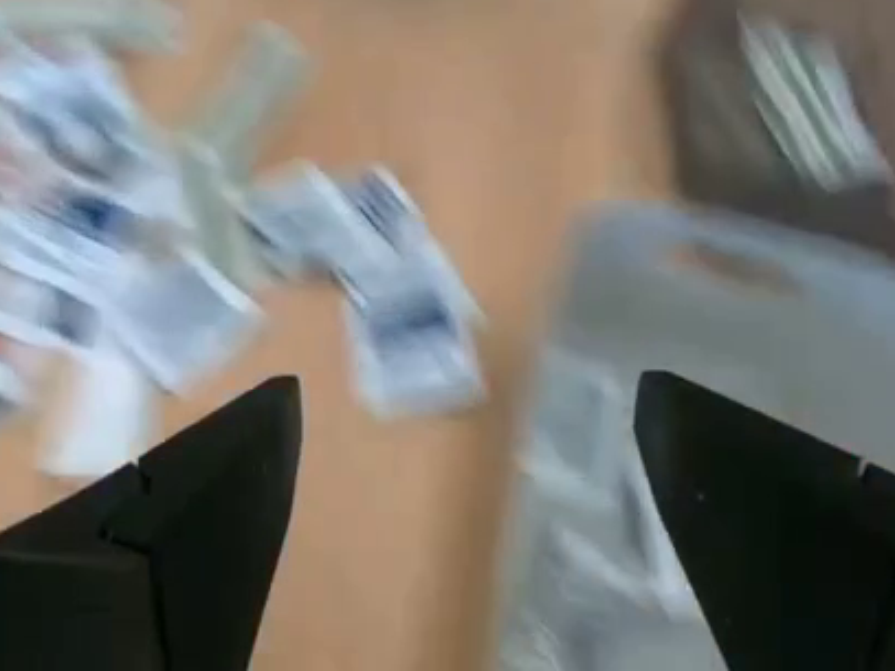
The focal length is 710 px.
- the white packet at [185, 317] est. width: 6 cm
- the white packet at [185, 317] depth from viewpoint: 30 cm
